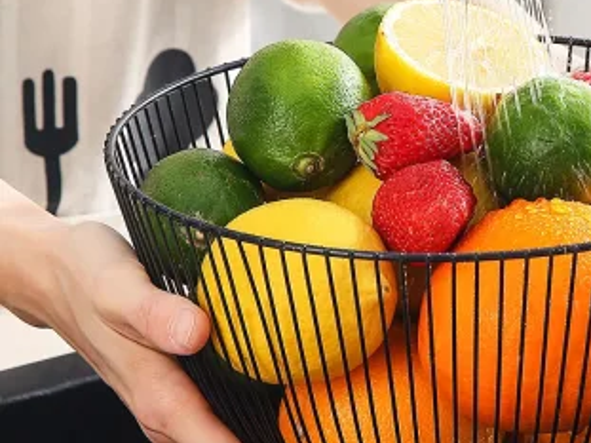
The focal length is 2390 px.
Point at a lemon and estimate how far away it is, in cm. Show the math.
Pixel: (297, 293)
Opposite edges: (206, 310), (394, 274)
Size in pixels = √((394 − 206)² + (310 − 274)²) = 191 px
Real size ≈ 6.7 cm
Distance from the camera = focal length × real size / size in pixels = 2390 × 6.7 / 191 = 83.8 cm
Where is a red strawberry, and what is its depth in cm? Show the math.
Pixel: (409, 132)
Opposite edges: (348, 134), (481, 128)
Size in pixels = √((481 − 348)² + (134 − 128)²) = 133 px
Real size ≈ 4.9 cm
Distance from the camera = focal length × real size / size in pixels = 2390 × 4.9 / 133 = 88.1 cm
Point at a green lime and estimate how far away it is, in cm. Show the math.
Pixel: (295, 115)
Opposite edges: (284, 189), (306, 42)
Size in pixels = √((306 − 284)² + (189 − 42)²) = 149 px
Real size ≈ 5.6 cm
Distance from the camera = focal length × real size / size in pixels = 2390 × 5.6 / 149 = 89.8 cm
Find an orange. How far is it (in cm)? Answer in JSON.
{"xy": [546, 318], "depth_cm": 81.3}
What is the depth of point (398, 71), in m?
0.922
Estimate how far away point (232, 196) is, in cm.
89.2
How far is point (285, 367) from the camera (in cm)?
84.5
